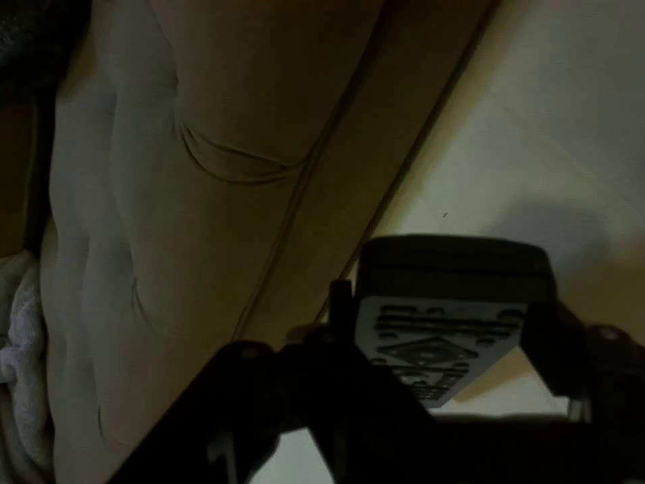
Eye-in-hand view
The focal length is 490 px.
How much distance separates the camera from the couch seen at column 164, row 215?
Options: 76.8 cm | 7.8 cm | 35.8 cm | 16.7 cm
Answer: 35.8 cm
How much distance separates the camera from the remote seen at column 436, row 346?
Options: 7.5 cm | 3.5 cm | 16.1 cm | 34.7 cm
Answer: 16.1 cm
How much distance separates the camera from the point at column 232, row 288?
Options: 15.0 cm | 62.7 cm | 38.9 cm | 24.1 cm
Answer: 38.9 cm
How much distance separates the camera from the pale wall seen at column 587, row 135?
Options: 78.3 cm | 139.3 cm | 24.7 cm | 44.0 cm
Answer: 24.7 cm
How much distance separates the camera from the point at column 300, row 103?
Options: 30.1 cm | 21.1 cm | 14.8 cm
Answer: 30.1 cm
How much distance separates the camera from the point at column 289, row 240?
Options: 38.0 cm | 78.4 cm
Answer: 38.0 cm
